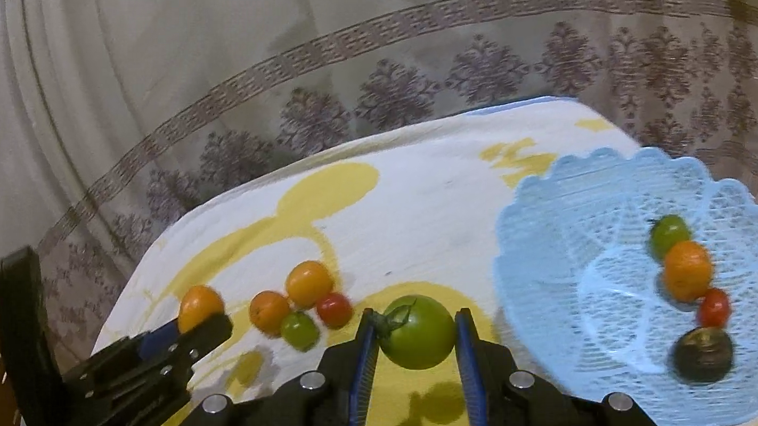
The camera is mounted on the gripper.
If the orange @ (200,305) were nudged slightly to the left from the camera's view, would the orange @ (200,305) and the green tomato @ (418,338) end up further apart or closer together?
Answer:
Further apart
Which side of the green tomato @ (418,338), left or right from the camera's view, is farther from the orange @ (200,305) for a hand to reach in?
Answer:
Right
